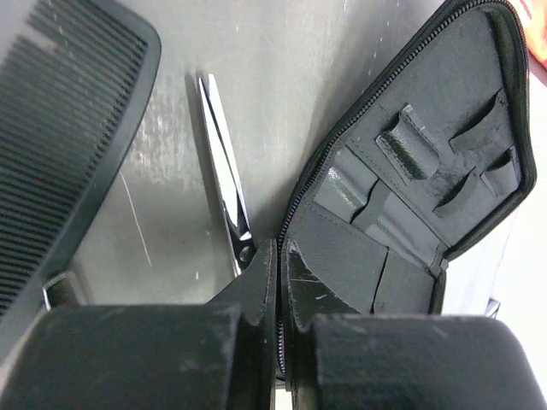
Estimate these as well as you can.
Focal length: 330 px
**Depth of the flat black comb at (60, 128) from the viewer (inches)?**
3.6 inches, roughly.

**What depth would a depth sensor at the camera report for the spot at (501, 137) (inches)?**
The camera is 8.9 inches from the spot at (501, 137).

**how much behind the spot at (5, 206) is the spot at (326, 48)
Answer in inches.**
Around 2.3 inches deeper.

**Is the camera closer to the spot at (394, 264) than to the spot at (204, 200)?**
Nope.

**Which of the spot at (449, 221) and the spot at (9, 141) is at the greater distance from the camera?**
The spot at (449, 221) is farther.

